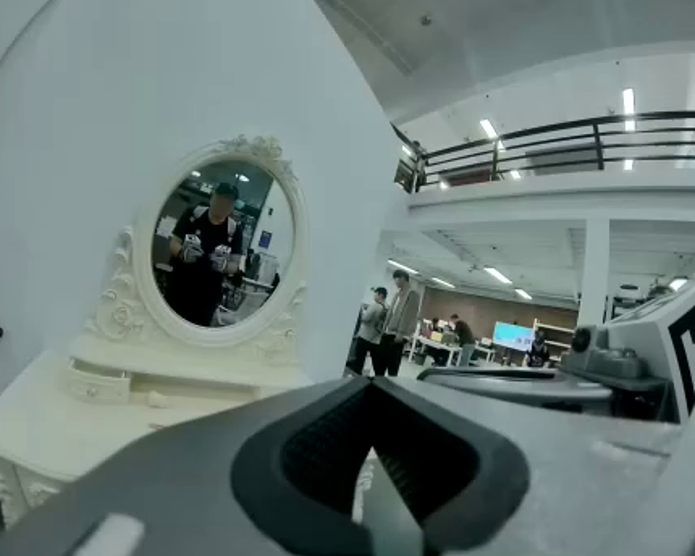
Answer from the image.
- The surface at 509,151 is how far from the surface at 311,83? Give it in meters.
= 3.04
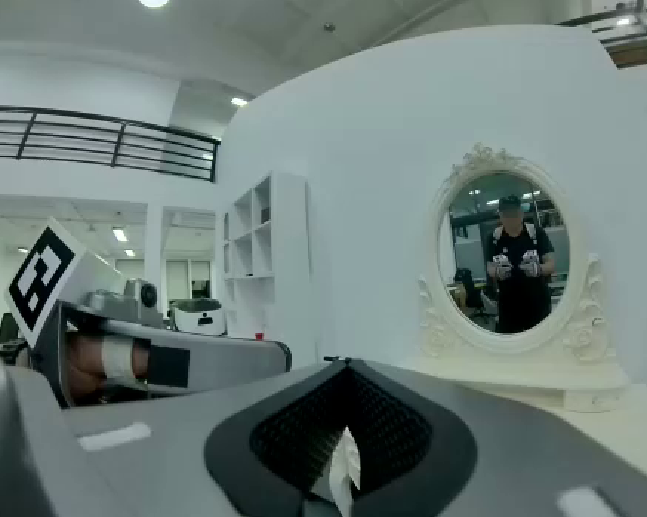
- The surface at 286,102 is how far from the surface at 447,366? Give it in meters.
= 2.16
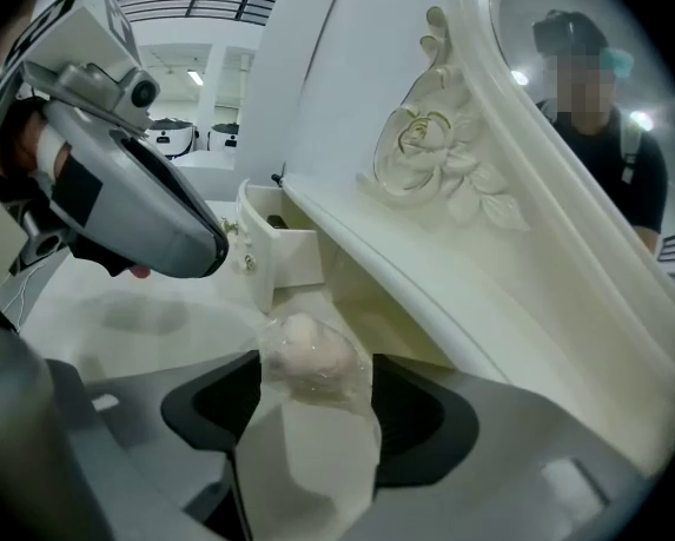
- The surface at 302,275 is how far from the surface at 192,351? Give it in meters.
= 0.11
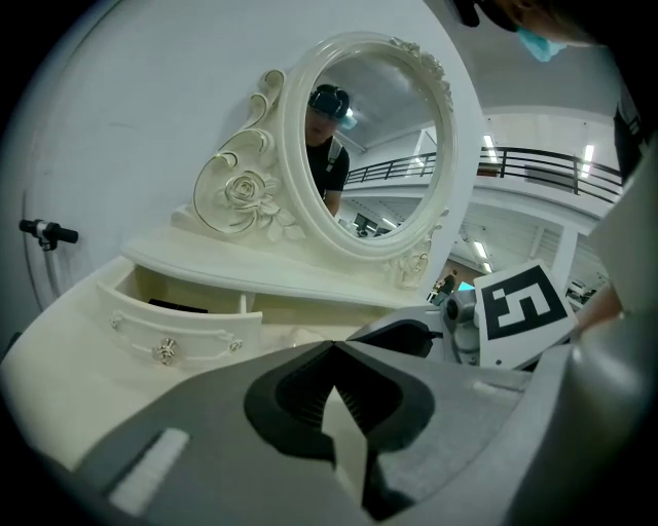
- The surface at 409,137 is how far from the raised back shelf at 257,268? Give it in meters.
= 5.52
